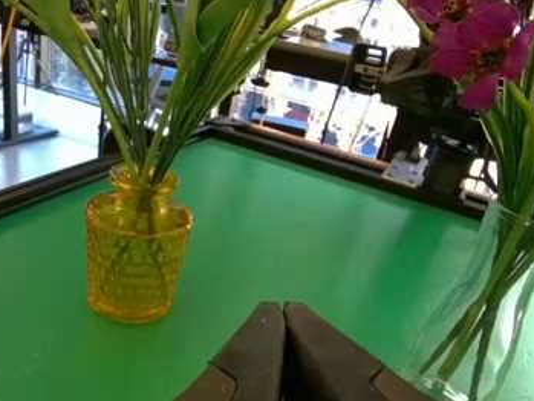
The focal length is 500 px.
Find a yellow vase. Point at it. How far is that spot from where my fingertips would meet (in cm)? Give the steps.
Where the fingertips would meet: at (272, 329), depth ~ 11.0 cm
Yellow vase: at (138, 222), depth ~ 31.6 cm
Ahead = object depth - fingertip depth = 31.6 - 11.0 = 20.6 cm
Right of the fingertips ~ -6.6 cm
Down from the fingertips ~ -3.1 cm
Distance = sqrt(ahead**2 + right**2 + down**2) = sqrt(20.6**2 + (-6.6)**2 + (-3.1)**2) = 21.9 cm
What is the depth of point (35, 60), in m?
3.790
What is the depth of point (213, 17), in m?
0.210
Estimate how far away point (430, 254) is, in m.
0.540
